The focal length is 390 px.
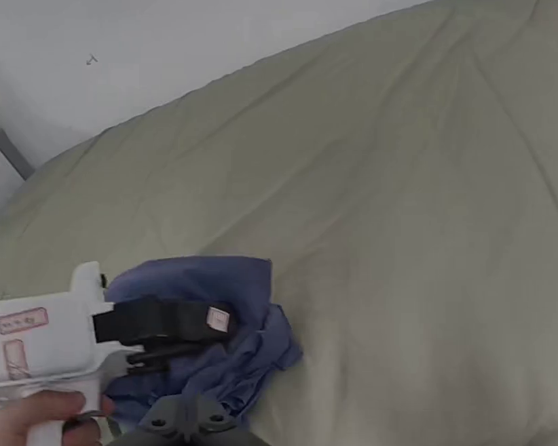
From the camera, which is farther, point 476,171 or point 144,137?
point 144,137

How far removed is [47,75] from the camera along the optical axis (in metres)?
1.288

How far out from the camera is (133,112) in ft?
4.559

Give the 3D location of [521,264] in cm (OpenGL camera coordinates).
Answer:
(21.9, -3.3, -30.8)

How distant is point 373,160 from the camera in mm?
493

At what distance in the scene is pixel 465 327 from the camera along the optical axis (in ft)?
0.946

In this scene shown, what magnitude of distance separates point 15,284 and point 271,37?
105.5 centimetres

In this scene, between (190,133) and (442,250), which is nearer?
(442,250)

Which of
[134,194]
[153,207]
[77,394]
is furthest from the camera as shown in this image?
[134,194]

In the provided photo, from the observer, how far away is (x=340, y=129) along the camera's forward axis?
58.5cm

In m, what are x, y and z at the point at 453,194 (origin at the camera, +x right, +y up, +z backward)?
(0.191, 0.031, -0.398)

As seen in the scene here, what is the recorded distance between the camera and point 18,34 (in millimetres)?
1166

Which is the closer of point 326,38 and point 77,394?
point 77,394

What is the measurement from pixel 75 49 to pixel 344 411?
1.481 metres

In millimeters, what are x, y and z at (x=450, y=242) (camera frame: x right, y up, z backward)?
(166, -17, -355)

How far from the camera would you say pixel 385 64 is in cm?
70.9

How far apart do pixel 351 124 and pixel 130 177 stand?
1.619ft

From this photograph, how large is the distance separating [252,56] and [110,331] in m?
1.181

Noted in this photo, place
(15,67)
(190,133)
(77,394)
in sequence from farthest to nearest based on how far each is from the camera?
(15,67) > (190,133) > (77,394)

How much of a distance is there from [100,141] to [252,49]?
0.617 metres

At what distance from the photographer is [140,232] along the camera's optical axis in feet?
1.916

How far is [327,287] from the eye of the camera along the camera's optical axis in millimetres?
370

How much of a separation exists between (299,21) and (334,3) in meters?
0.130
